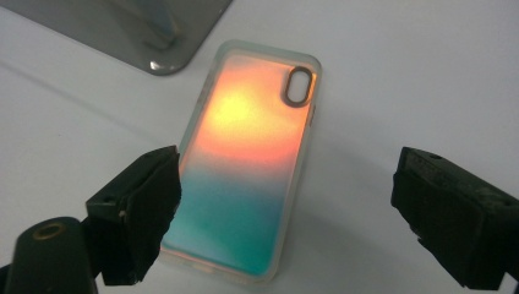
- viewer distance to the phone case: 17.1cm
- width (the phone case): 7.7cm
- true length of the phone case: 15.3cm
